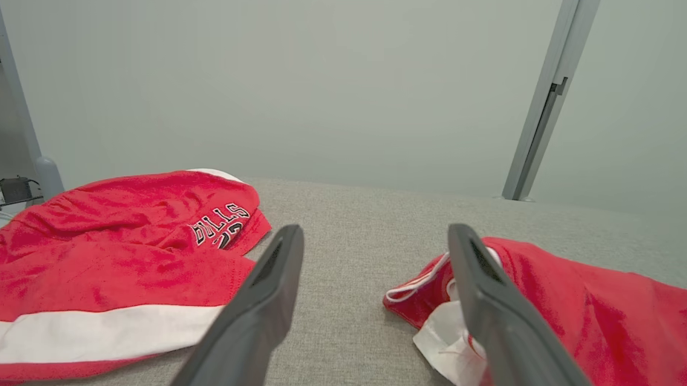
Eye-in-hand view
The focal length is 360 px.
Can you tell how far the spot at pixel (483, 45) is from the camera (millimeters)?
approx. 642 mm
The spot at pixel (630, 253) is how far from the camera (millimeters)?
approx. 357 mm
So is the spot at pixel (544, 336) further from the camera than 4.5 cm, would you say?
yep
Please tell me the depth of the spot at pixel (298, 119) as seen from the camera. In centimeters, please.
approx. 71.9 cm
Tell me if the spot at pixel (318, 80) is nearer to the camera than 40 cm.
nope
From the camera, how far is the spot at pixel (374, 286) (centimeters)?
approx. 29.1 cm
